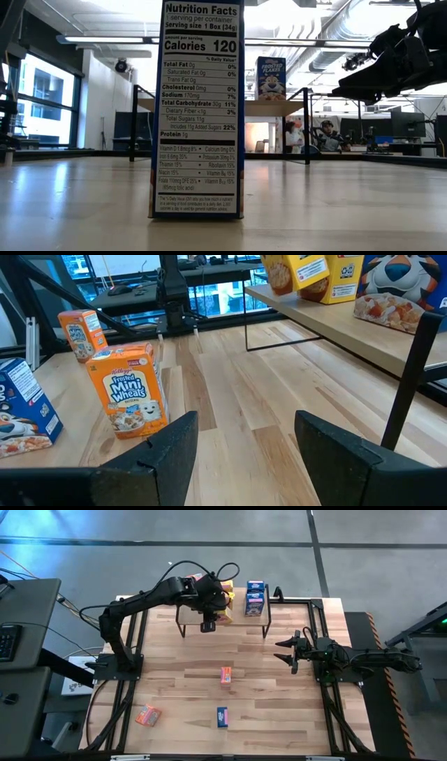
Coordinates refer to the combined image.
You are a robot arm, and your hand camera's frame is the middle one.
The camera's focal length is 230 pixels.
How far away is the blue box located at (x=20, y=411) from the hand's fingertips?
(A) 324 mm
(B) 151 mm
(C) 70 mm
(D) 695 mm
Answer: A
